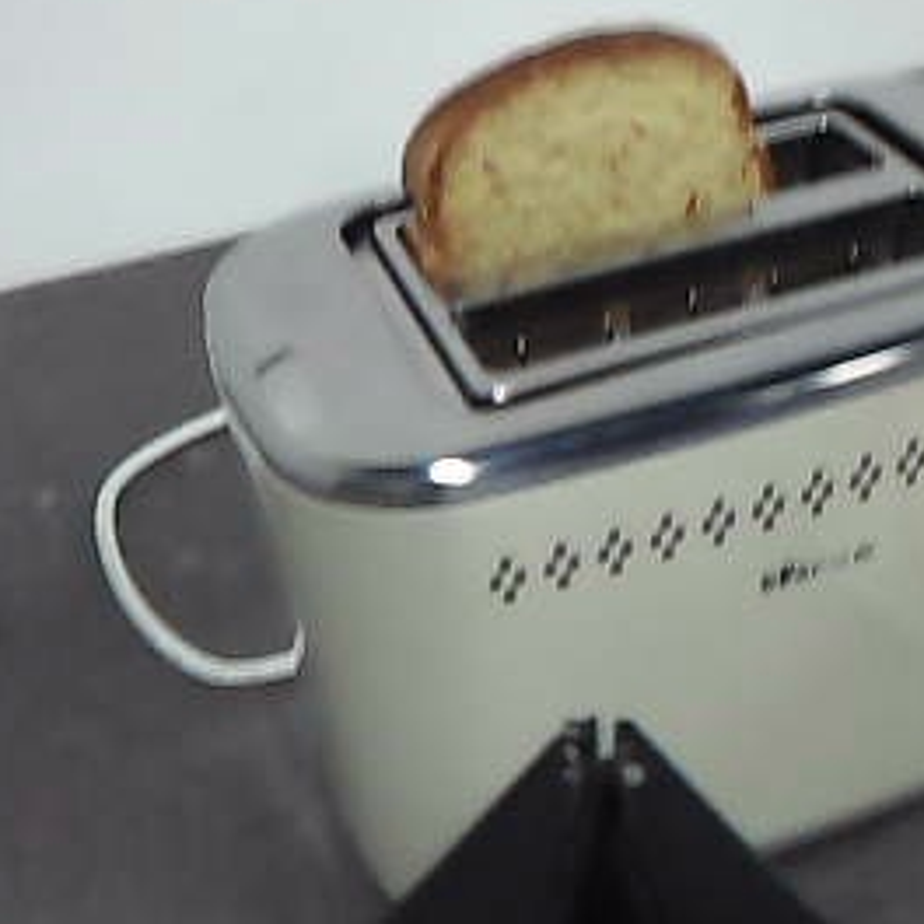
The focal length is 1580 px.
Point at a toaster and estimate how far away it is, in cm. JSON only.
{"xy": [771, 488], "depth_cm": 38.2}
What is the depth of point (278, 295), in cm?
42.2
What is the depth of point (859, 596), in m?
0.41
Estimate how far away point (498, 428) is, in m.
0.36
